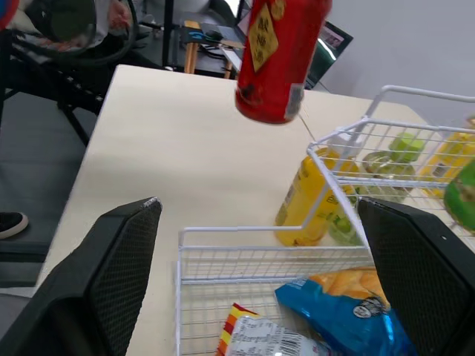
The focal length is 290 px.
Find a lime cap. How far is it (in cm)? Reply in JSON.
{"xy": [408, 146], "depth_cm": 30.2}
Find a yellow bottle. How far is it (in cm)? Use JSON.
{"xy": [309, 181], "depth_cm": 29.7}
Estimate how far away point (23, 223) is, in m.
1.023
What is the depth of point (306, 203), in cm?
30.4
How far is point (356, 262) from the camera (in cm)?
34.4
